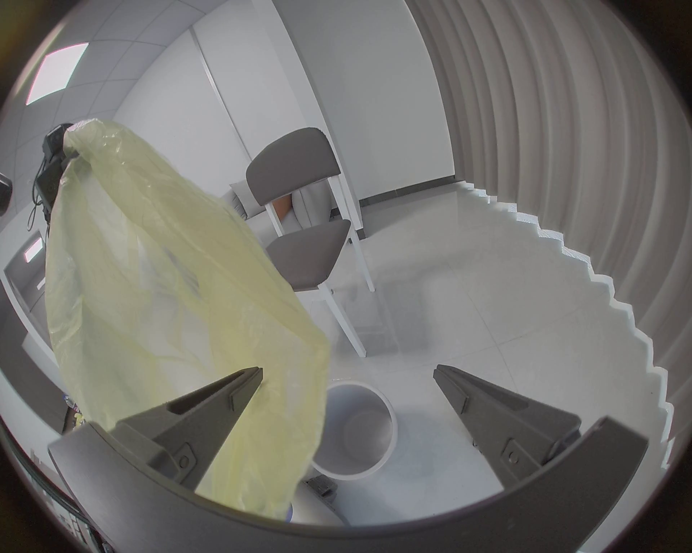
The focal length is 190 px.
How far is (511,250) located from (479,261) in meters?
0.226

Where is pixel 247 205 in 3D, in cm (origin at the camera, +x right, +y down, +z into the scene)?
(-102.3, -74.8, 173.7)

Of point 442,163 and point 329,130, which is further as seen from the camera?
point 442,163

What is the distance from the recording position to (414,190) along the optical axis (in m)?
1.884

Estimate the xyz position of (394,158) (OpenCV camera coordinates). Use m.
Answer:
(0.507, -1.223, 1.683)

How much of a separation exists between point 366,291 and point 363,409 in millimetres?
595

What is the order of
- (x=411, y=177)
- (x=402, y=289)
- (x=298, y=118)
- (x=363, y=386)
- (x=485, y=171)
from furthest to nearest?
(x=411, y=177)
(x=298, y=118)
(x=485, y=171)
(x=402, y=289)
(x=363, y=386)

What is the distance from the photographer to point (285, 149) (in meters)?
0.584

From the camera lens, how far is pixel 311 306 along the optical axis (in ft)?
3.559

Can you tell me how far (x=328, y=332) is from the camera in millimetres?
894

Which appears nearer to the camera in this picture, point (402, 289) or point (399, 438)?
point (399, 438)

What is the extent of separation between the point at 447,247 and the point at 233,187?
6.604 feet

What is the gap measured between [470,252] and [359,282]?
67.4cm

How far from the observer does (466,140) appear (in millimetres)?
1280

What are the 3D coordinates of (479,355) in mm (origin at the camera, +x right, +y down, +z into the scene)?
(478, 279, 547)

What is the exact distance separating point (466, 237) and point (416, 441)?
1116 millimetres

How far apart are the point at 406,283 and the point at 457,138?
1679 mm

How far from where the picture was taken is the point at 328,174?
0.607m

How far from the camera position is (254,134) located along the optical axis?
1545 mm

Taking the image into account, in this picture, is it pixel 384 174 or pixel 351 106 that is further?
pixel 384 174

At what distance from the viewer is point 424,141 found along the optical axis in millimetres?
1549

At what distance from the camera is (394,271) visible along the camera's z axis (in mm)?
1054

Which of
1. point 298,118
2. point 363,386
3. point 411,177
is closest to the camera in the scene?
point 363,386
